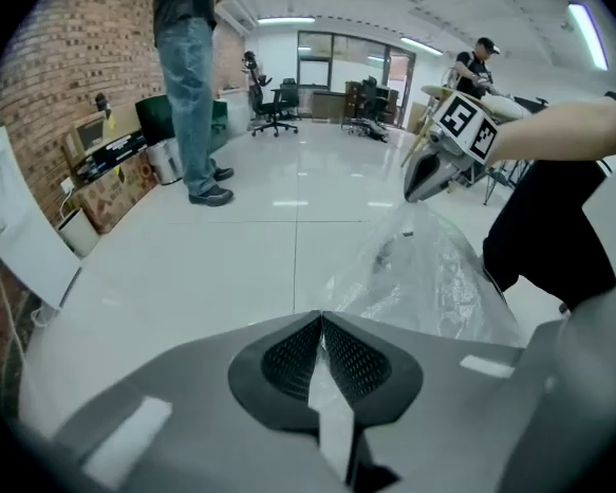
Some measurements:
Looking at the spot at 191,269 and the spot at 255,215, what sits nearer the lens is the spot at 191,269.
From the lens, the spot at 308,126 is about 257.3 cm away.
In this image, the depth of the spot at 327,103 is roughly 282.2 cm.
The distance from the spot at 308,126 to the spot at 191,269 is 316.6 cm.
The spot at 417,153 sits 23.1 cm from the camera.
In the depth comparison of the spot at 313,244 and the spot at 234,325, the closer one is the spot at 234,325.
